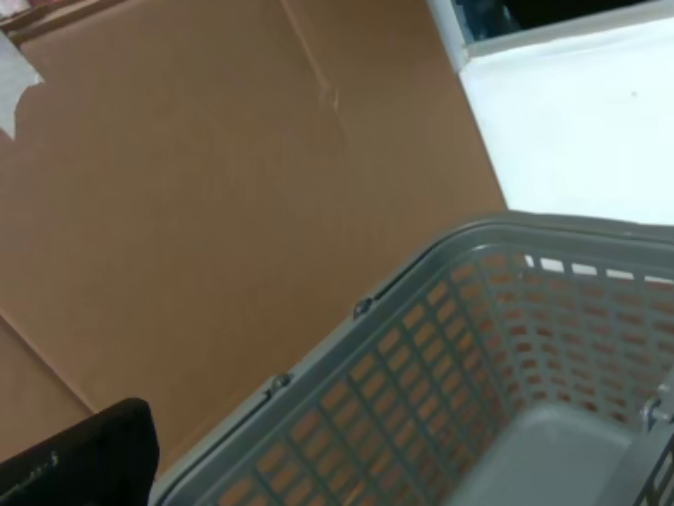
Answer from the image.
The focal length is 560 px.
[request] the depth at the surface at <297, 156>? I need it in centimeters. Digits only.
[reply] 62.4
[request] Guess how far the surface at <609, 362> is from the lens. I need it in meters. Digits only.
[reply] 0.509
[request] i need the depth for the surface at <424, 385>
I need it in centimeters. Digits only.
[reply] 55.3
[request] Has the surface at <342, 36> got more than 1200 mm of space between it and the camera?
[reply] No
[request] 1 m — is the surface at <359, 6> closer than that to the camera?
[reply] Yes
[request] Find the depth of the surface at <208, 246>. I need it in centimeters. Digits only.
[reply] 57.3
